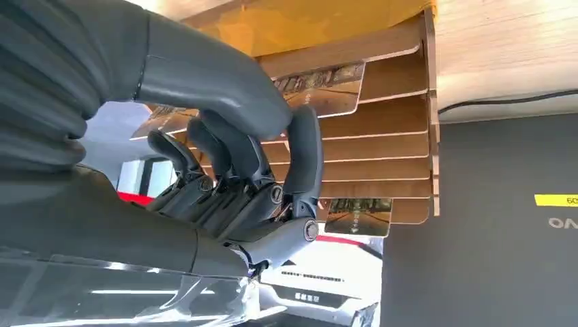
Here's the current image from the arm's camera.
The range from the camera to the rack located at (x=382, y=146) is 199 mm.
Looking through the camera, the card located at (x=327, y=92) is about 143 mm away.
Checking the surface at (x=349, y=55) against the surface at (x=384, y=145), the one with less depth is the surface at (x=349, y=55).
